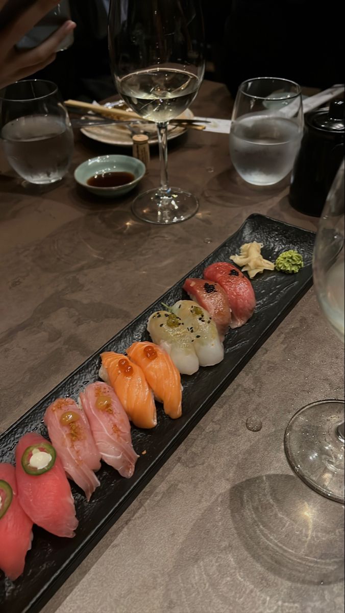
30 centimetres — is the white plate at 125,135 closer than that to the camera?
No
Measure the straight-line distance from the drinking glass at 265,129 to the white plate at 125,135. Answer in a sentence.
I'd say 17.8 centimetres.
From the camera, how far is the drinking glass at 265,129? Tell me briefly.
Approximately 71.0 centimetres.
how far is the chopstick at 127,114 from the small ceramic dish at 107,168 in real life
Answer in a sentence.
That's roughly 10.0 centimetres.
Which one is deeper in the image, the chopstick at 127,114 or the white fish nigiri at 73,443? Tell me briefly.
The chopstick, I'd say.
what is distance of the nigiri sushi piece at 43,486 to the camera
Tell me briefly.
45.7 centimetres from the camera.
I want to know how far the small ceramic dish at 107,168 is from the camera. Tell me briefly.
Roughly 74.5 centimetres from the viewpoint.
